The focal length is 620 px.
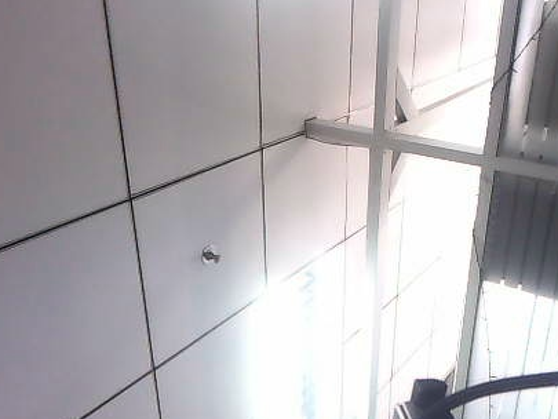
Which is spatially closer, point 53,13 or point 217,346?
point 53,13

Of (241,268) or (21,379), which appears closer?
(21,379)

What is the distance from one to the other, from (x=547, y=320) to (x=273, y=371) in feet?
3.400

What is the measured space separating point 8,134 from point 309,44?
42.20 inches

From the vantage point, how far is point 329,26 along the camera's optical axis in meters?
2.199

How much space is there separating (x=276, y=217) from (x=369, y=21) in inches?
32.70

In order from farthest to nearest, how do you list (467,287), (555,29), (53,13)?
(467,287)
(555,29)
(53,13)

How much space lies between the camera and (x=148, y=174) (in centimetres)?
171.8

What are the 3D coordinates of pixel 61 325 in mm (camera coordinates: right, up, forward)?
(-543, -293, 1603)

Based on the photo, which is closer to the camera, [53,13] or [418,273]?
[53,13]

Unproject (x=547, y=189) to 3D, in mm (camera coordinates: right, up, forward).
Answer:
(793, 60, 1806)

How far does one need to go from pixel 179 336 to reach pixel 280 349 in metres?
0.576

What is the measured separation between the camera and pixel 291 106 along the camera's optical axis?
2.132 meters

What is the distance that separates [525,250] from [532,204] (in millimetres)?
152

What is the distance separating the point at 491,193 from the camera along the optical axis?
6.325 feet

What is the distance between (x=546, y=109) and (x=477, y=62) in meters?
1.520

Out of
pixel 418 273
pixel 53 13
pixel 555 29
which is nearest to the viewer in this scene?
pixel 53 13

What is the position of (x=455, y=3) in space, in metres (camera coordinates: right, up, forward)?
(0.802, 0.934, 2.851)

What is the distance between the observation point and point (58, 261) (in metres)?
1.561

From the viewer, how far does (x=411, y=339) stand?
322.6 cm

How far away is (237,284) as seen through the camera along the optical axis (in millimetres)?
2112

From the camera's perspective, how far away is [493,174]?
1900mm

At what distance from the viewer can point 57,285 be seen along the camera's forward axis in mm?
1572
